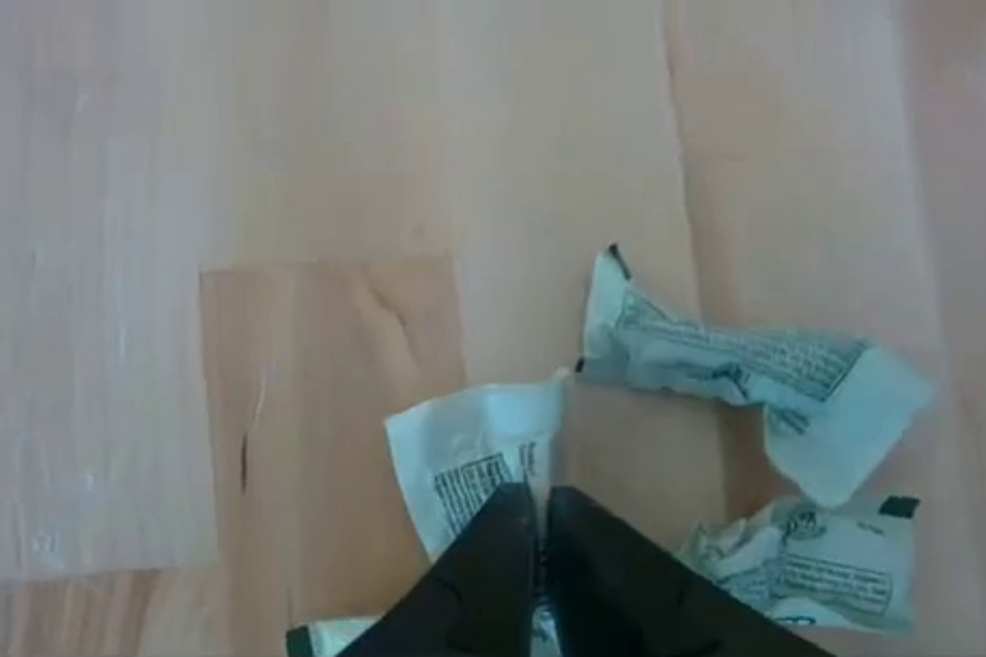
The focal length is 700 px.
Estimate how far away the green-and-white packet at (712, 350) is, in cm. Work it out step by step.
Actual span ~ 5.7 cm
Edge pixels: (592, 286), (890, 446)
Span in pixels = sqrt((890 - 592)**2 + (446 - 286)**2) = 338 px
Depth = focal length * actual span / span in pixels = 700 * 5.7 / 338 = 11.8 cm
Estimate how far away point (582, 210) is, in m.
0.125
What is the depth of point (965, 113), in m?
0.134
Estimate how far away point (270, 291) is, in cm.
11.8
